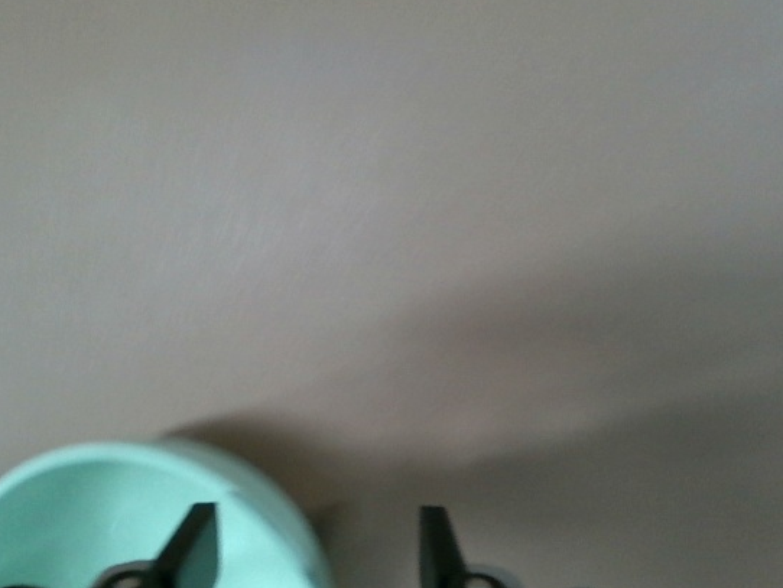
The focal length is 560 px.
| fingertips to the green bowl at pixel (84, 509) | 107 millimetres |
